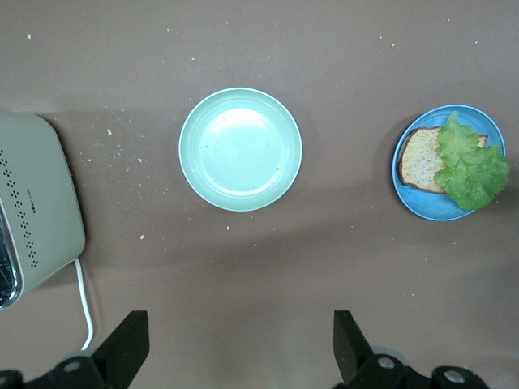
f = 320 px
**Could you tell me the width of the mint plate located at (241, 149), in mm? Roughly is fine.**
201 mm

**Looking at this photo, what's the depth of the toaster, in mm? Roughly is fine.**
403 mm

**What distance separates the blue plate located at (442, 207) from the camera, in mm? Roughly is fine.**
558 mm

